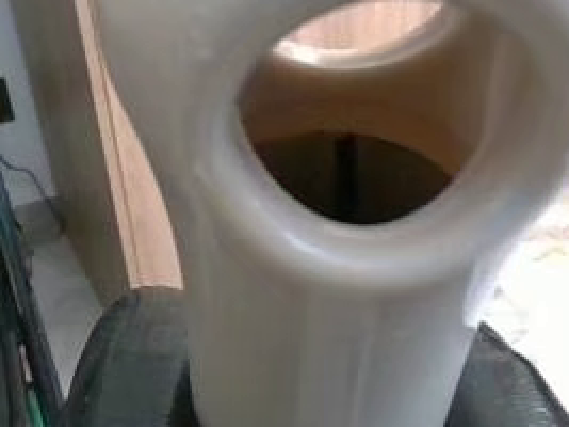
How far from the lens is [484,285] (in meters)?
0.062

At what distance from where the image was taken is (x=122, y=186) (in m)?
1.052

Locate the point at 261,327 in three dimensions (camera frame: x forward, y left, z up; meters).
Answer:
(0.059, 0.002, -0.008)

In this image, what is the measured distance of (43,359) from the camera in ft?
2.761

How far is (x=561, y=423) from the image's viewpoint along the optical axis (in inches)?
2.97

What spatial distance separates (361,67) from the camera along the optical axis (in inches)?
2.74

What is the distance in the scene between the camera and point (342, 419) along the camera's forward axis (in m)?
0.062

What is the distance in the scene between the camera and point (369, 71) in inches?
2.73

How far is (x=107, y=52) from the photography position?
0.075m

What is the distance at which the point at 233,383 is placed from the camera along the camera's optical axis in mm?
63
